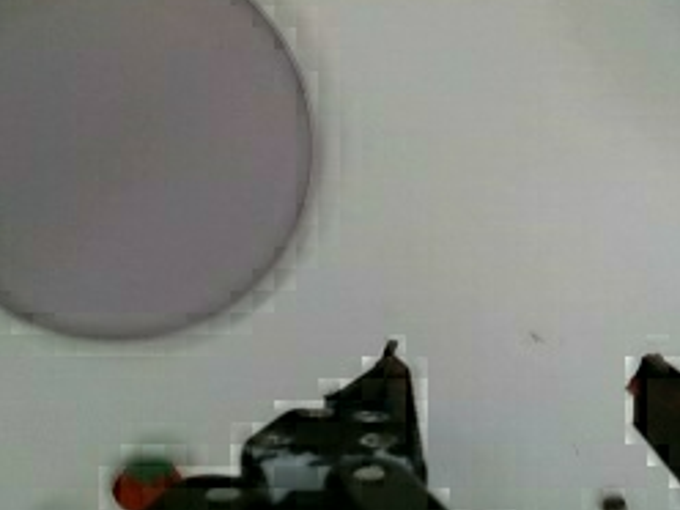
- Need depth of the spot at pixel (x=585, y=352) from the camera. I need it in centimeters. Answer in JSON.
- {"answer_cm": 53.2}
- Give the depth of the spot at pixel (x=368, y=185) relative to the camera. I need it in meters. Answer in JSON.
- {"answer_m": 0.543}
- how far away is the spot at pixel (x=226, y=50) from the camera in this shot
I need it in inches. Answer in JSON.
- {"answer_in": 20.8}
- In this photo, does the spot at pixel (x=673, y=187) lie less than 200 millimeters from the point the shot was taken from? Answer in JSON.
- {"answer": false}
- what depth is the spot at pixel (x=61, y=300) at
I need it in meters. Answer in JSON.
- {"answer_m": 0.536}
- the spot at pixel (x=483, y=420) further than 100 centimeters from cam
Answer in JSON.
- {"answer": false}
